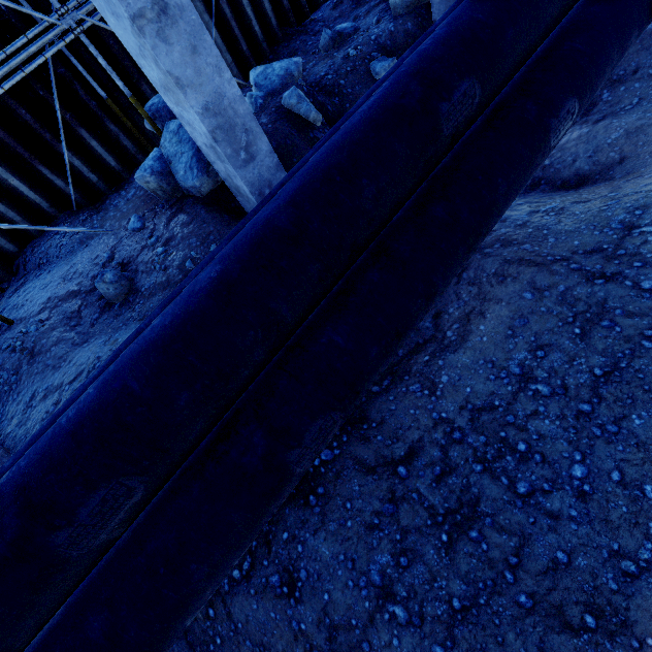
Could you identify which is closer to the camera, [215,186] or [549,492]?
[549,492]

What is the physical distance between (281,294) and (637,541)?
8.56 feet

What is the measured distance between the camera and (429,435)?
268 cm

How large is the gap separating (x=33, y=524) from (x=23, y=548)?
11 centimetres

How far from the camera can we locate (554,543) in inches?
84.3

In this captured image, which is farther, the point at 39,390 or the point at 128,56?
the point at 128,56

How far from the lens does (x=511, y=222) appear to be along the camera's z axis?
154 inches

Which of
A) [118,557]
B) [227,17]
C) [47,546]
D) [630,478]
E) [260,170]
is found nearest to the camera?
[47,546]

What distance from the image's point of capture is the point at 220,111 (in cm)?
369

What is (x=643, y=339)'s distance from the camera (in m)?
2.47

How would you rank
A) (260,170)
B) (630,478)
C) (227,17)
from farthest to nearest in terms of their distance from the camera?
(227,17) → (260,170) → (630,478)

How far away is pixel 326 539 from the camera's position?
253cm

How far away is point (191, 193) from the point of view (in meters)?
5.29

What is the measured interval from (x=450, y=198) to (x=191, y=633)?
4123 mm

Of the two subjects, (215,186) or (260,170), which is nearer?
(260,170)

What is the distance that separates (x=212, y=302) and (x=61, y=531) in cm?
131

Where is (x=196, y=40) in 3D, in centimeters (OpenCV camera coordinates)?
(-129, -284, 329)

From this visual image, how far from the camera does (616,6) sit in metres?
2.89

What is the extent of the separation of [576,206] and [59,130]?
27.9ft

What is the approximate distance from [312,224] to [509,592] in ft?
8.65

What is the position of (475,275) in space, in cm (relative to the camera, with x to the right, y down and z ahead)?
(152, -51, 337)

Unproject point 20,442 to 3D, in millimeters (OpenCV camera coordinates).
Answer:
(-3854, 1463, 4144)

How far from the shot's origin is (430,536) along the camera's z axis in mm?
2368
